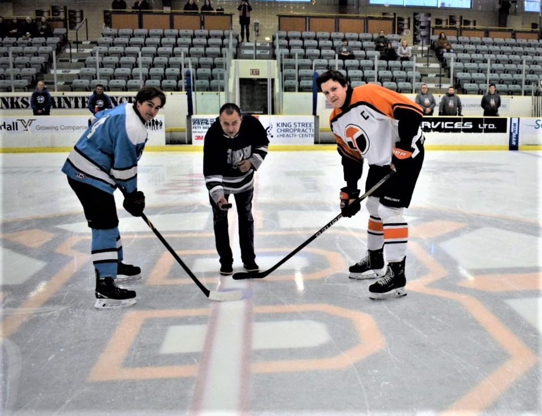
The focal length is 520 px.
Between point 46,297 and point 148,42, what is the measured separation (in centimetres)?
1429

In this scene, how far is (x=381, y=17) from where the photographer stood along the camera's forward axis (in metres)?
19.5

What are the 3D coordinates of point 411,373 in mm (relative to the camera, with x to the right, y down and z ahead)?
(584, 690, 2164)

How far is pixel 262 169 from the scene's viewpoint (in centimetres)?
910

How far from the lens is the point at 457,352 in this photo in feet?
7.75

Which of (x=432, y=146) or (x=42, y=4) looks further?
(x=42, y=4)

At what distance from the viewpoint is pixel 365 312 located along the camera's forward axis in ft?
9.44

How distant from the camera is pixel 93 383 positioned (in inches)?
83.4

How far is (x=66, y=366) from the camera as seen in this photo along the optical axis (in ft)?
7.43

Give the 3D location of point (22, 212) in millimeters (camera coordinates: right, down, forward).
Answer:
(-2669, 51, 5578)

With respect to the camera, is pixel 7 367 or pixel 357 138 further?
pixel 357 138

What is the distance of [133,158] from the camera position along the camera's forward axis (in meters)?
2.90

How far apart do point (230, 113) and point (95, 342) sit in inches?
59.9

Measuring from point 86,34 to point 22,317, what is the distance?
59.7ft

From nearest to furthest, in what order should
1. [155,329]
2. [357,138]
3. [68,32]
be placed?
[155,329]
[357,138]
[68,32]

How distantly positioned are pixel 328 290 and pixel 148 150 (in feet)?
31.3

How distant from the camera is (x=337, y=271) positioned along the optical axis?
3623mm

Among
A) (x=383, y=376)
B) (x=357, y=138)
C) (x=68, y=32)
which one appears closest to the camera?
(x=383, y=376)

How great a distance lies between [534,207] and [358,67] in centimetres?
999

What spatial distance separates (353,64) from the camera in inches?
581

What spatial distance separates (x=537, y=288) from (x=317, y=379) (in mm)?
1841

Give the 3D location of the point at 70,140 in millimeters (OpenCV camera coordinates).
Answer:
(-4669, -1583, 12094)

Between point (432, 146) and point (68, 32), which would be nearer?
point (432, 146)
